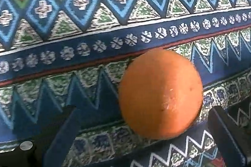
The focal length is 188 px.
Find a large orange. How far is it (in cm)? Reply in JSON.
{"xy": [160, 93], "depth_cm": 10.6}
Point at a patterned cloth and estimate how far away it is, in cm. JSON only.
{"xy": [83, 21], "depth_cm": 15.4}
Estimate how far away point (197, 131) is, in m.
0.17
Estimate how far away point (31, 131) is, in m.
0.12
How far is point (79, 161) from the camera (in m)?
0.13
